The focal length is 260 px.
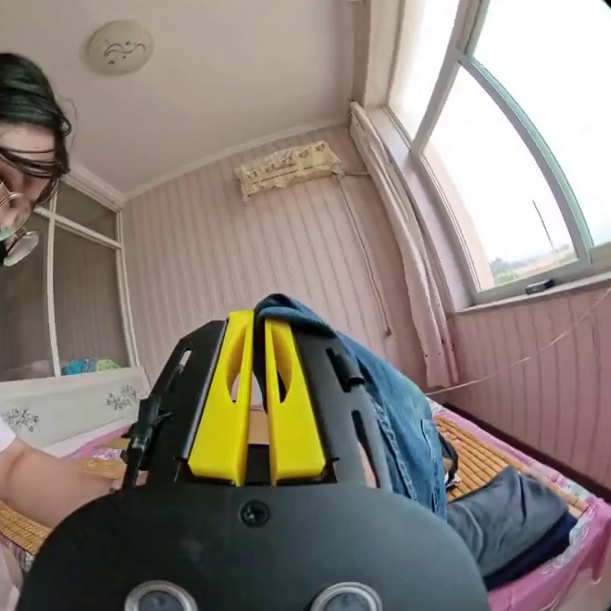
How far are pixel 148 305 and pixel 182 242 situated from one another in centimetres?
78.4

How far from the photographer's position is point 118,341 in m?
2.221

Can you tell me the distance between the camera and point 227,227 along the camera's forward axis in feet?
8.132

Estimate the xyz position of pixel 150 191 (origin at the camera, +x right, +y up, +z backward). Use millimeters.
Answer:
(-1808, 1406, -2569)

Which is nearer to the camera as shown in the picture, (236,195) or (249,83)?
(249,83)

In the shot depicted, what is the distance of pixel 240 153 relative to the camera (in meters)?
2.553

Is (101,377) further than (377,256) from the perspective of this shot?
No

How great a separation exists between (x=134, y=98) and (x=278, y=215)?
1.698 metres

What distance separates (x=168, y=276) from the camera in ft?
8.034

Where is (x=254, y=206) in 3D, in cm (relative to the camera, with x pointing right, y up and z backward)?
(-49.6, 100.3, -248.8)

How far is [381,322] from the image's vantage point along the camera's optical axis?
2.361 m

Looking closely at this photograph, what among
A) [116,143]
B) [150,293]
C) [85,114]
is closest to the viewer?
[85,114]

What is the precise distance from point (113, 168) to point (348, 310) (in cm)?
284.3

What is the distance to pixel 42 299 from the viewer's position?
1.408 meters

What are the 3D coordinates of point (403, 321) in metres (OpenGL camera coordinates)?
(0.907, -0.144, -2.345)

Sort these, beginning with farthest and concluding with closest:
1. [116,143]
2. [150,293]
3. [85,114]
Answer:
1. [150,293]
2. [116,143]
3. [85,114]

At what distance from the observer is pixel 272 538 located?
0.038m

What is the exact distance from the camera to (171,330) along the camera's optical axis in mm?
2395

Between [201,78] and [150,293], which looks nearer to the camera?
[201,78]

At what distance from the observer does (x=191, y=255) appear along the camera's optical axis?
246.1 cm

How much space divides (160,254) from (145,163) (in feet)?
3.386

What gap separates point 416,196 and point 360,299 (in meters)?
1.025

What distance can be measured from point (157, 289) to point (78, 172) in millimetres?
1553
